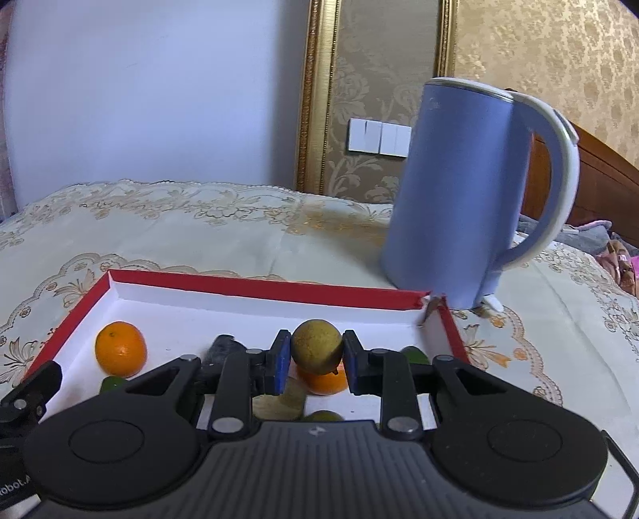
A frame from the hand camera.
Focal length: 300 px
(1) distance from camera to the yellow-green round fruit seen at (x=317, y=345)?
Solution: 12.5 cm
(2) I'd like to know which is nearer the camera: the box seen at (x=255, y=288) or the point at (x=186, y=256).
Solution: The box seen at (x=255, y=288)
(3) Could you figure out which of the point at (x=208, y=304) and the point at (x=105, y=250) is farther away?
Solution: The point at (x=105, y=250)
(4) How far away does the point at (x=256, y=77) sit from the point where this was shot?
Solution: 71.4 cm
(5) Is the blue kettle seen at (x=459, y=192) at less than 20 cm from the camera?
Solution: No
(6) Determine whether the point at (x=368, y=264) is positioned at a distance of less than 50 cm from the camera.
Solution: Yes
